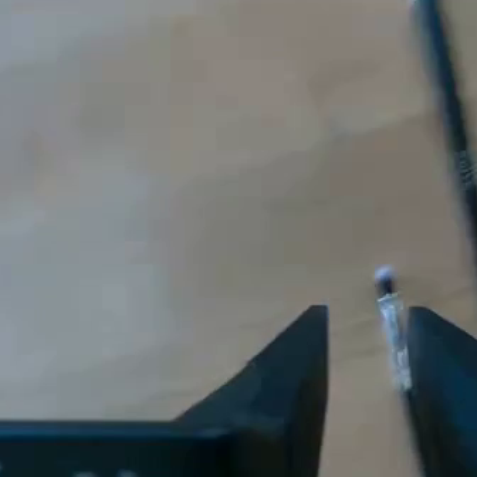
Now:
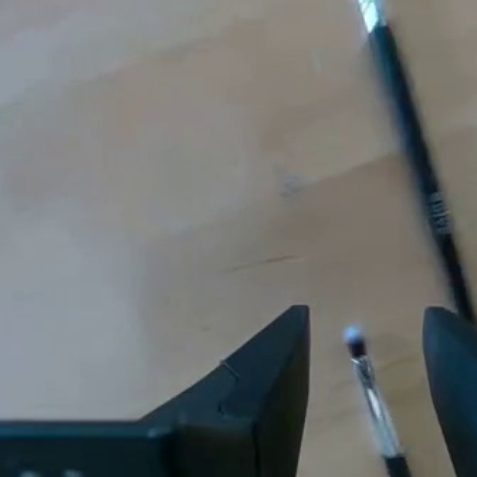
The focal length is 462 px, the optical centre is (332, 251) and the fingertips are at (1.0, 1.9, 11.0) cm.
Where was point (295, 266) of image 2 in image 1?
[335, 209]
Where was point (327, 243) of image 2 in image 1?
[364, 189]
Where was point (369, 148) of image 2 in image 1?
[410, 105]
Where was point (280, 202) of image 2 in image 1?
[324, 149]
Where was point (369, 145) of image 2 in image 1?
[410, 102]
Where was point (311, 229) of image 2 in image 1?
[351, 175]
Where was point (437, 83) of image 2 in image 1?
[476, 49]
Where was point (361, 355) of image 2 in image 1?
[390, 293]
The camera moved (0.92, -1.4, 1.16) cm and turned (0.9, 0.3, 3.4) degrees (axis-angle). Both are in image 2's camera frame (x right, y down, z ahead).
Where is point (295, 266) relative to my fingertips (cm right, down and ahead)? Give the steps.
Same point in image 1: (335, 209)
Lens distortion: small
Without the rotation = (335, 209) rotated by (-0.9, -0.3, -3.4) degrees = (330, 216)
Disparity in y = 216 − 266 = -50 px
Pixels from centre = 216 − 251 = -35 px
Depth = (focal length × move down − pixels from centre × move ahead) / disparity = (462 × (-1.4) − (-35) × 1.16) / (-50) = (-646.8 − (-40.6)) / (-50) = -606.2 / (-50) = 12.1 cm
Right of the camera = (x − centre x) × depth / focal length = (295 − 332) × 12.1 / 462 = -1.0 cm
Down from the camera = (y − centre y) × depth / focal length = (266 − 251) × 12.1 / 462 = 0.4 cm
From the fingertips = (right, down, depth) − fingertips = (-1.0, 0.4, 12.1) − (1.0, 1.9, 11.0) = (-2.0, -1.5, 1.1) cm
Between the fingers? no
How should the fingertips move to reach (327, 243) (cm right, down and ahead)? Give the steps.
Same point in image 1: (364, 189)
Lens distortion: small
Without the rotation = (364, 189) rotated by (-0.9, -0.3, -3.4) degrees = (358, 195)
Disparity in y = 195 − 243 = -48 px
Pixels from centre = 195 − 251 = -56 px
Depth = (focal length × move down − pixels from centre × move ahead) / disparity = (462 × (-1.4) − (-56) × 1.16) / (-48) = (-646.8 − (-64.96)) / (-48) = -581.84 / (-48) = 12.1 cm
Right of the camera = (x − centre x) × depth / focal length = (327 − 332) × 12.1 / 462 = -0.1 cm
Down from the camera = (y − centre y) × depth / focal length = (243 − 251) × 12.1 / 462 = -0.2 cm
From the fingertips = (right, down, depth) − fingertips = (-0.1, -0.2, 12.1) − (1.0, 1.9, 11.0) = (-1.1, -2.1, 1.1) cm
Between the fingers? no
